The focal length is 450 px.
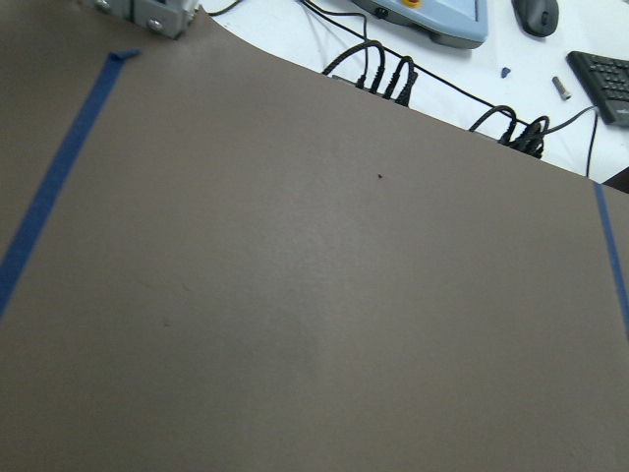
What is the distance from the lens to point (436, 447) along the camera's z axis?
0.812 ft

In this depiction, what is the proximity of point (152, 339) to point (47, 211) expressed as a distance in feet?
0.28

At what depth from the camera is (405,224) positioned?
0.31 m

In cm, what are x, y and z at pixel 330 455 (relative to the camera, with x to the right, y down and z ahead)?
(0.7, 11.0, 22.6)

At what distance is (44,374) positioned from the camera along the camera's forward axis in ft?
0.65

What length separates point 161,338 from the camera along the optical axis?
0.22 m

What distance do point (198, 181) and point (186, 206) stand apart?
1.9cm

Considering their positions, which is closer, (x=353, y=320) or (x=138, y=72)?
(x=353, y=320)

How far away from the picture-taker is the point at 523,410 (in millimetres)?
278

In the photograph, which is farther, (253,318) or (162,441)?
(253,318)

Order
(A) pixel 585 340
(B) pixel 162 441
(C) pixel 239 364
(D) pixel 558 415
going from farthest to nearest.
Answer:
(A) pixel 585 340, (D) pixel 558 415, (C) pixel 239 364, (B) pixel 162 441

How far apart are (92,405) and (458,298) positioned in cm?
21.9

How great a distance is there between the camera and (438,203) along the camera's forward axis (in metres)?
0.33

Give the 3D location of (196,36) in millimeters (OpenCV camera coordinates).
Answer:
(-84, -138, 317)

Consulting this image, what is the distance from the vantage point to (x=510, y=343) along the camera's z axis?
29.8 centimetres

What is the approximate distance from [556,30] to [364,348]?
2.468 feet

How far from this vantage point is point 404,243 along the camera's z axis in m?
0.30

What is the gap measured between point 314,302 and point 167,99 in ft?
0.52

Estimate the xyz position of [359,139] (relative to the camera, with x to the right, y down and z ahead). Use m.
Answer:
(0.032, -0.070, 0.333)

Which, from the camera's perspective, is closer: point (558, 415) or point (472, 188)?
point (558, 415)

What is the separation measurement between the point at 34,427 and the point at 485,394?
235mm

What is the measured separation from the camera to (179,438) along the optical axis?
205 millimetres

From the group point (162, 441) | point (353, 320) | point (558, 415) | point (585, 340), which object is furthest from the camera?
point (585, 340)
